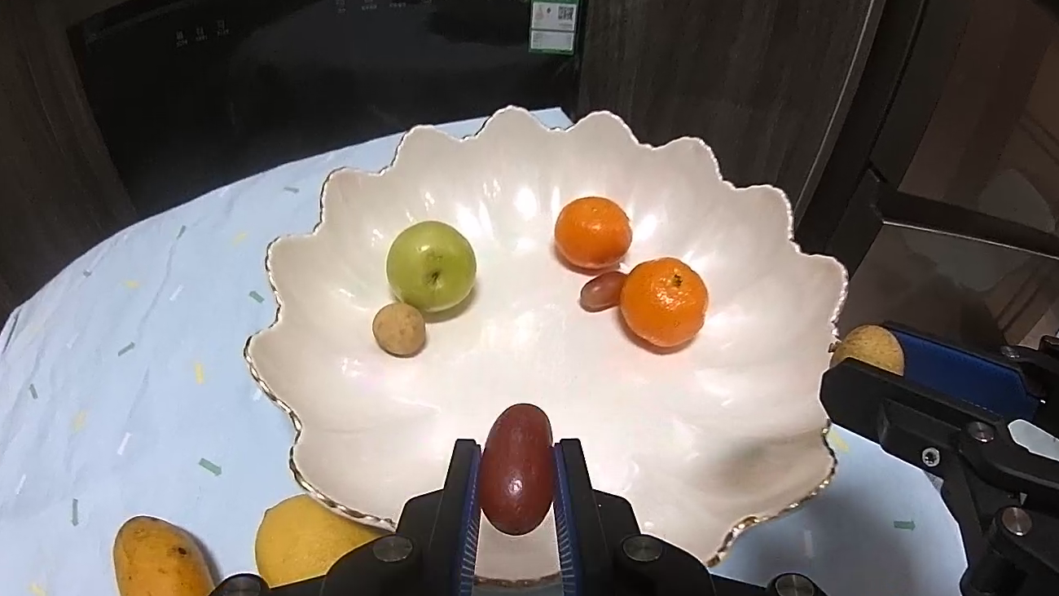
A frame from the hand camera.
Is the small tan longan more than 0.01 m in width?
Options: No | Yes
Yes
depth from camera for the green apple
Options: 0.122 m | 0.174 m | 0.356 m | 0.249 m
0.249 m
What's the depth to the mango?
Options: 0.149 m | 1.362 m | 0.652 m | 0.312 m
0.149 m
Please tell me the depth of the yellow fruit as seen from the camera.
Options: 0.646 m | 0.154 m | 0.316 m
0.154 m
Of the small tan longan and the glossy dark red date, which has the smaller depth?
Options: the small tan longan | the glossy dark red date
the glossy dark red date
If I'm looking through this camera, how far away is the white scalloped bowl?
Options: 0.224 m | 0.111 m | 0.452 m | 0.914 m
0.224 m
